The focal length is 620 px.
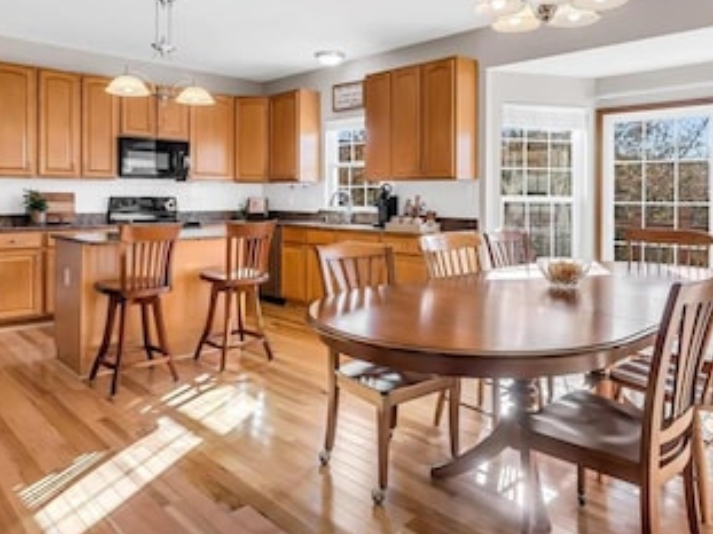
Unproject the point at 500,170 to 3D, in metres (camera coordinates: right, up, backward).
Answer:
(1.19, 0.81, -4.97)

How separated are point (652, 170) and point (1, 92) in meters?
5.47

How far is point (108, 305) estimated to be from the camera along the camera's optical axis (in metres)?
3.96

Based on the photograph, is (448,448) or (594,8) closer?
(594,8)

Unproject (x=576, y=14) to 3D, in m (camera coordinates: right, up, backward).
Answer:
(0.86, 0.99, -2.28)

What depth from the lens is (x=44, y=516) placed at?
7.76 feet

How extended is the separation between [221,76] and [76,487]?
503 centimetres

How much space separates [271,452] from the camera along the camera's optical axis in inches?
114

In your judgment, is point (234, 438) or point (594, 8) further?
point (234, 438)

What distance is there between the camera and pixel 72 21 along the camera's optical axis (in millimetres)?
4726

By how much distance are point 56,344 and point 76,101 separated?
2.34m

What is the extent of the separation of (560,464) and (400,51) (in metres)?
3.87

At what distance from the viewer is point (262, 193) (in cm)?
718

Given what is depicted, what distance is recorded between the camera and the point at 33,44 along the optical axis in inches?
211

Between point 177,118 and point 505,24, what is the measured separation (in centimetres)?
456

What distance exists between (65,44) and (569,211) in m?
4.76

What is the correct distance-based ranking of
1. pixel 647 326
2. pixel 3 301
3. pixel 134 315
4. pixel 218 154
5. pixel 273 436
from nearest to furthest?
pixel 647 326 < pixel 273 436 < pixel 134 315 < pixel 3 301 < pixel 218 154

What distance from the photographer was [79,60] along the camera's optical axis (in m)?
5.64

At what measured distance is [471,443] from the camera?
296cm

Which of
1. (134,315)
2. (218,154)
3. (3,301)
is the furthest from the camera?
(218,154)

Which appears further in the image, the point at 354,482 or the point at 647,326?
the point at 354,482

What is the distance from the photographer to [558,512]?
2378 mm

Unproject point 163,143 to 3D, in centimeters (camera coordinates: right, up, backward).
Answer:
(-194, 128, -619)
